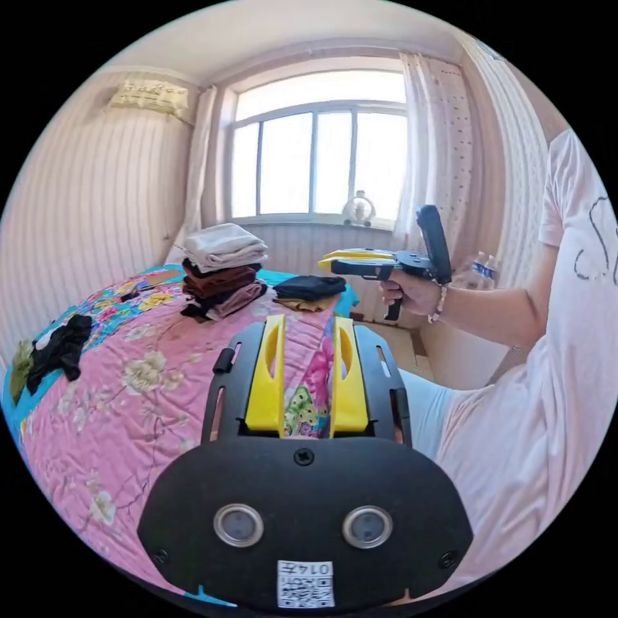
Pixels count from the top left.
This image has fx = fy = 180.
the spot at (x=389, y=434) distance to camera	2.2 in
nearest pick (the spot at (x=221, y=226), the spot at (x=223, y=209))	the spot at (x=221, y=226)
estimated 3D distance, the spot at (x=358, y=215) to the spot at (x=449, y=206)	31.4 in
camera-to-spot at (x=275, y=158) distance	59.1 in
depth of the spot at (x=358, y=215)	57.1 in
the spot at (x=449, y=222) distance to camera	43.1 in
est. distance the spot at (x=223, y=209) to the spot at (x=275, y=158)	36.0 in
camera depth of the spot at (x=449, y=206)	40.7 in
